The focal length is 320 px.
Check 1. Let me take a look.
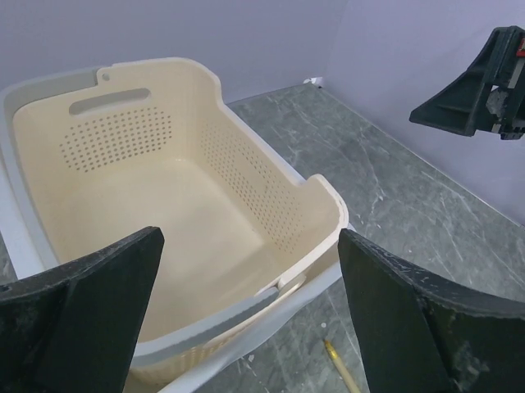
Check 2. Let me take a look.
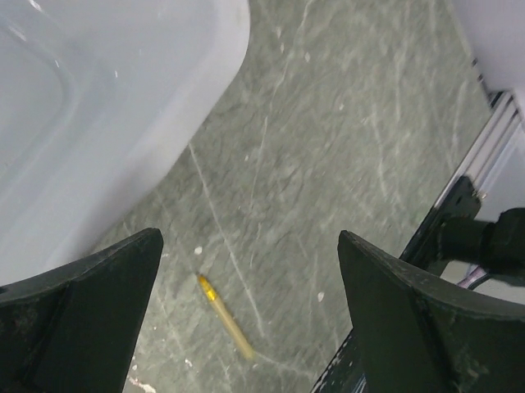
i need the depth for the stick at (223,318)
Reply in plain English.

30.3 centimeters.

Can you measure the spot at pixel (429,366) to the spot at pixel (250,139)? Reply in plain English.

Looks like 26.1 centimeters.

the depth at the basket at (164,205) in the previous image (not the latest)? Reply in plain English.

Looks like 53.6 centimeters.

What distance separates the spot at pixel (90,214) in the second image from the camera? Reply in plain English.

I'd estimate 12.0 centimeters.

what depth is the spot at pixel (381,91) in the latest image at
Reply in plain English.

The spot at pixel (381,91) in the latest image sits about 39.5 centimeters away.

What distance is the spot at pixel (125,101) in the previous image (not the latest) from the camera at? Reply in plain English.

It's roughly 48.0 centimeters from the lens.

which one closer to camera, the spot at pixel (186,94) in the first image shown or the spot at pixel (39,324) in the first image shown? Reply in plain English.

The spot at pixel (39,324) in the first image shown is in front.

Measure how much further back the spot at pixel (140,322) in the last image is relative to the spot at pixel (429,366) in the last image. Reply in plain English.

Roughly 4.6 centimeters farther from the camera.

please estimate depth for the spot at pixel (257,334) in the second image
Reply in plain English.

That's 33.0 centimeters.

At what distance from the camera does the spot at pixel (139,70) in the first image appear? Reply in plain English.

It's 45.2 centimeters away.

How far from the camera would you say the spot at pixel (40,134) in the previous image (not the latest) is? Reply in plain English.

Its depth is about 41.6 centimeters.

